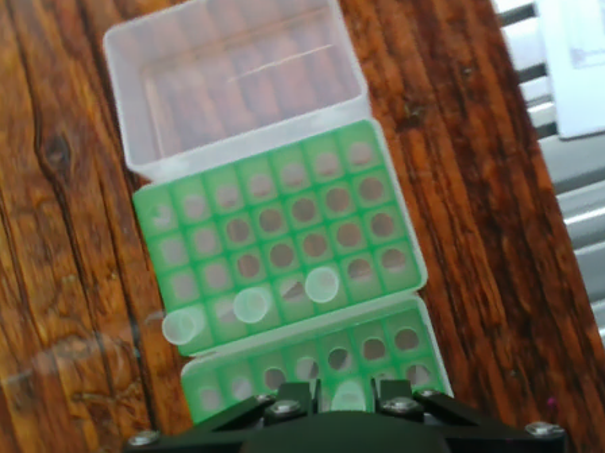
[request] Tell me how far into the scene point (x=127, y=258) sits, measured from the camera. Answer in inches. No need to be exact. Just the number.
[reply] 18
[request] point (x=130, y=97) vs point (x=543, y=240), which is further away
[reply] point (x=543, y=240)
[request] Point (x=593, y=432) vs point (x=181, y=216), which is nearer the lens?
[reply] point (x=181, y=216)
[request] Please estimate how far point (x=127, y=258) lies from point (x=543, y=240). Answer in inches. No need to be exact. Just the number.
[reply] 11
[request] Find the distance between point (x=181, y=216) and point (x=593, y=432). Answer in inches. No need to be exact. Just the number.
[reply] 13
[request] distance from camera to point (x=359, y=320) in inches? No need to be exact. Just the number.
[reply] 11
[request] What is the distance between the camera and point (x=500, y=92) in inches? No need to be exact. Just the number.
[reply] 16
